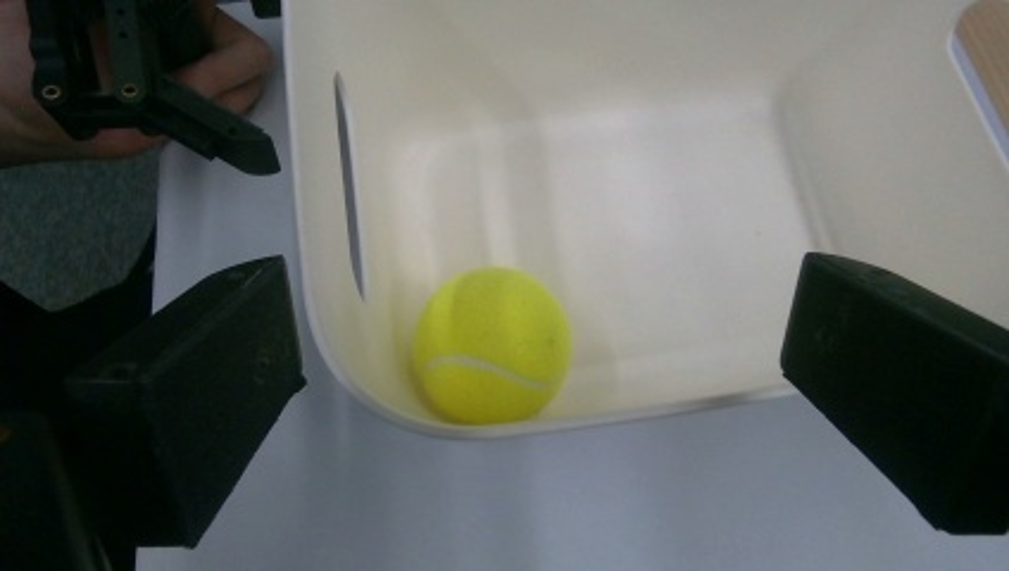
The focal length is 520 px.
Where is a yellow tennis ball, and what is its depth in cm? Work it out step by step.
Position in the image: (493, 346)
Edges: (415, 346), (569, 346)
Size in the image = 569 - 415 = 154 px
True size ≈ 6.4 cm
Distance = focal length · true size / size in the image = 520 · 6.4 / 154 = 21.6 cm
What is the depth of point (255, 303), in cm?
7.8
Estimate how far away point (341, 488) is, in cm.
23.9
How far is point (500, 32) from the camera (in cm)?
24.8
